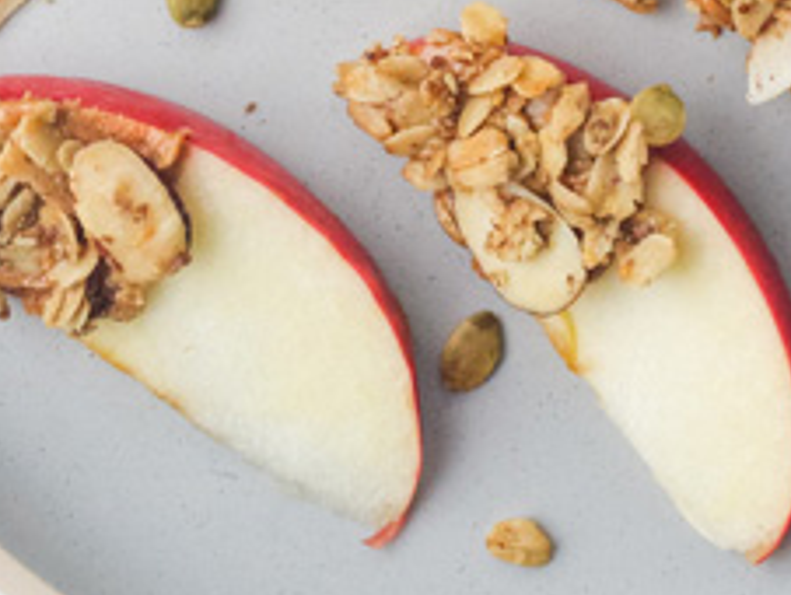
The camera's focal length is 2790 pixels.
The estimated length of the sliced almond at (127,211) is eighteen millimetres.
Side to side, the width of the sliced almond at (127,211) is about eleven millimetres.
